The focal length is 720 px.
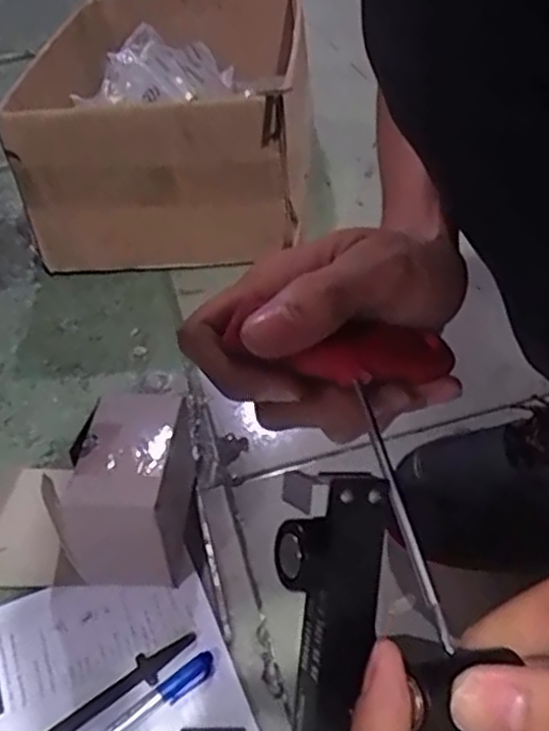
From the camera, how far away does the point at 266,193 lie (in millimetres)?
738

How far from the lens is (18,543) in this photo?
0.554m

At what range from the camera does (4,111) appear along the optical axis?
0.702 metres

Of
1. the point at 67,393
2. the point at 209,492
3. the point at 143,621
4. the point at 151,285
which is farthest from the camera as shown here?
the point at 151,285

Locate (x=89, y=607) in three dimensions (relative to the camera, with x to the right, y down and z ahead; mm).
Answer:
(-130, 170, 512)

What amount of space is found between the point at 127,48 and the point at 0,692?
2.322 ft

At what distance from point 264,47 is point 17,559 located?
715 millimetres

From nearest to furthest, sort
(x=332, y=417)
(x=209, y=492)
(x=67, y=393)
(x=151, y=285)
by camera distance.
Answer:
(x=332, y=417), (x=209, y=492), (x=67, y=393), (x=151, y=285)

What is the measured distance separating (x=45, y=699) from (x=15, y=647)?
43 millimetres

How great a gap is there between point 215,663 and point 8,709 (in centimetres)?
13.5

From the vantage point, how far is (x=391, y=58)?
25.9 centimetres

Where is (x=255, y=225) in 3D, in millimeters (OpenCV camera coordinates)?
(-20, -149, 759)

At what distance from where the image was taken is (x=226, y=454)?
0.617m

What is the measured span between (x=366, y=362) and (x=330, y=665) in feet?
0.353

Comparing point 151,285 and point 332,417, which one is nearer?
point 332,417

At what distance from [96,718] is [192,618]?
0.085 meters

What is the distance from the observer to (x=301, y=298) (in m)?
0.246

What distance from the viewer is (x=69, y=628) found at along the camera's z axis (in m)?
0.502

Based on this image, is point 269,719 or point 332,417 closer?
point 332,417

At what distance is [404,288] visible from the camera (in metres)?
0.264

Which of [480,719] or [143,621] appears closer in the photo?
[480,719]

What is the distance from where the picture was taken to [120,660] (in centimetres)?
48.6

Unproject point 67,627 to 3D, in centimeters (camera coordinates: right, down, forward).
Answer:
(-14.3, 18.0, 50.2)
